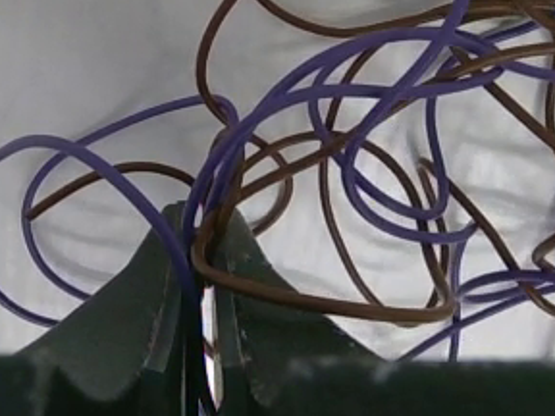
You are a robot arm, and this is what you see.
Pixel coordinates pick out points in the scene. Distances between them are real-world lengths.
**Question:** What's the straight distance from the point at (492, 45) over to the point at (130, 151)?
**Answer:** 0.075 metres

**Question:** Quick check: how far is the point at (505, 141) from the point at (459, 106)?
**Answer:** 0.013 metres

**Question:** The point at (39, 93) vs the point at (536, 318): is the first one farther from the camera? (Y/N)
**Answer:** N

